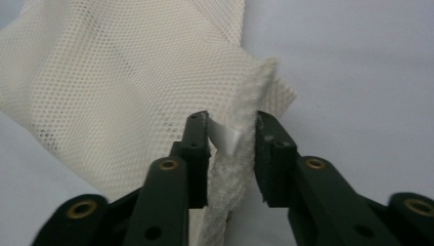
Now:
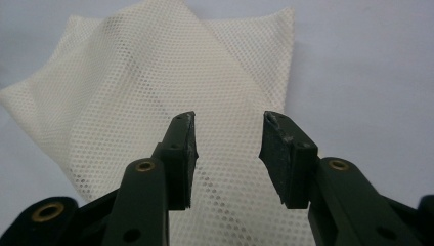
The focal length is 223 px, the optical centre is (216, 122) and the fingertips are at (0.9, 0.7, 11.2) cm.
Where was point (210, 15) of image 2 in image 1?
out of view
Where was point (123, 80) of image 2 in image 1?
[81, 35]
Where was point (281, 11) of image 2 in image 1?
out of view
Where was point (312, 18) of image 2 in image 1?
out of view
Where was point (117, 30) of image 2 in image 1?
out of view
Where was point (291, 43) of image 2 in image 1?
out of view
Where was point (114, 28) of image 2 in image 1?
out of view
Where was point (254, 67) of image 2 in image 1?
[208, 6]
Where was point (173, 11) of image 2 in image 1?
out of view
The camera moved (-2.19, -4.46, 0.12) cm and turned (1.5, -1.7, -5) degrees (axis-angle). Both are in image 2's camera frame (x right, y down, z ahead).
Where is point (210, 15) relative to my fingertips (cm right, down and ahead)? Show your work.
In image 1: out of view, so can't triangulate
Depth by eye ≈ 26.6 cm
Right of the camera = (x - centre x) × depth / focal length = (210 - 216) × 26.6 / 223 = -0.7 cm
Down from the camera = (y - centre y) × depth / focal length = (15 - 122) × 26.6 / 223 = -12.8 cm
Offset = (right, down, depth) - fingertips = (-0.7, -12.8, 26.6) - (0.9, 0.7, 11.2) = (-1.6, -13.5, 15.4) cm
Would closing now pinch that exact spot? no
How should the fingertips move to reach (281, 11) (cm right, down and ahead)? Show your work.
In image 1: out of view, so can't triangulate
Depth by eye ≈ 22.4 cm
Right of the camera = (x - centre x) × depth / focal length = (281 - 216) × 22.4 / 223 = 6.5 cm
Down from the camera = (y - centre y) × depth / focal length = (11 - 122) × 22.4 / 223 = -11.1 cm
Offset = (right, down, depth) - fingertips = (6.5, -11.1, 22.4) - (0.9, 0.7, 11.2) = (5.6, -11.8, 11.2) cm
Would closing now pinch that exact spot? no
